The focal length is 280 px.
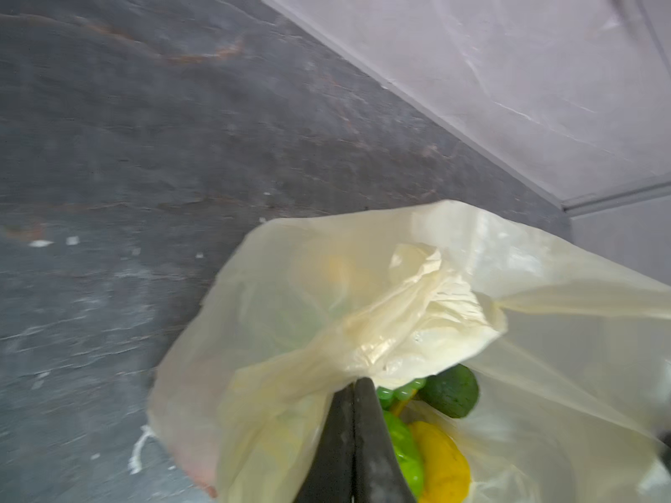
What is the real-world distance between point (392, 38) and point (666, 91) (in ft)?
1.285

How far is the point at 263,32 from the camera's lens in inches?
11.38

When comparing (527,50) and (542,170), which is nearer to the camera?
(527,50)

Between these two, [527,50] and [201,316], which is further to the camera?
[527,50]

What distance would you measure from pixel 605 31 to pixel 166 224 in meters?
0.496

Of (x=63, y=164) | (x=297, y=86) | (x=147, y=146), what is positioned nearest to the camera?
(x=63, y=164)

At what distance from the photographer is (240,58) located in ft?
0.892

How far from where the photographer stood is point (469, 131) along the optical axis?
45.8 centimetres

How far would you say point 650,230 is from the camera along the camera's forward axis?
54.5 cm

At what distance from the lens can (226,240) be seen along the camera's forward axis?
0.792 feet

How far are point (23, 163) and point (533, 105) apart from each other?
56.3cm

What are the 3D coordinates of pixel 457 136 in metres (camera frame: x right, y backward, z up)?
(0.200, -0.439, 0.175)

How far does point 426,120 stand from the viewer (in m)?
0.403

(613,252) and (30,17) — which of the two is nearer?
(30,17)

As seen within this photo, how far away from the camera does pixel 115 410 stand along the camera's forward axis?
19.4cm

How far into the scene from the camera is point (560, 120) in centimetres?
42.0

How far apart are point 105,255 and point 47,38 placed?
0.482ft

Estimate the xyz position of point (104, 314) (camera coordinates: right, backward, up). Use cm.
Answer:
(-15.1, -19.8, -3.8)

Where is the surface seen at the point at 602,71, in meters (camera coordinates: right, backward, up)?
(0.353, -0.337, 0.221)

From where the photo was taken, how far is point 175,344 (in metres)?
0.214

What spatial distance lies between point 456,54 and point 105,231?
41.2cm

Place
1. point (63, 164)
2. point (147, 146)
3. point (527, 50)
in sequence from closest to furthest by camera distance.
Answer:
1. point (63, 164)
2. point (147, 146)
3. point (527, 50)

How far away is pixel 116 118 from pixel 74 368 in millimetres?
162
